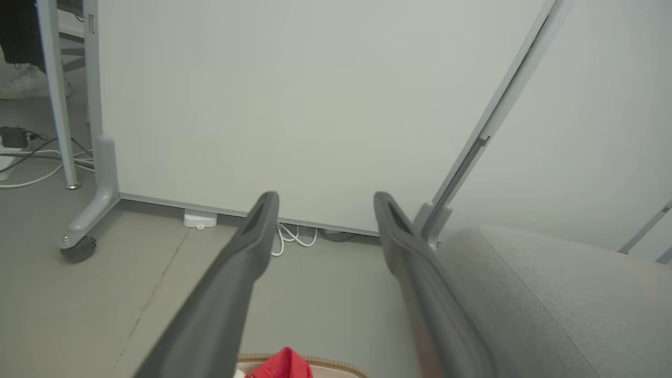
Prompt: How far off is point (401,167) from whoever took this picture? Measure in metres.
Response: About 0.78 metres.

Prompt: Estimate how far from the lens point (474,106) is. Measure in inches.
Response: About 28 inches.

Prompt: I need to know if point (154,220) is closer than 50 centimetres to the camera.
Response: No.

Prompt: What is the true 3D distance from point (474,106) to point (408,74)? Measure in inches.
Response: About 9 inches.

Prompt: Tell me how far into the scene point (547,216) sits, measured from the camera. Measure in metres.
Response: About 0.99 metres.

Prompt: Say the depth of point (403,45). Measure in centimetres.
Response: About 60 centimetres.

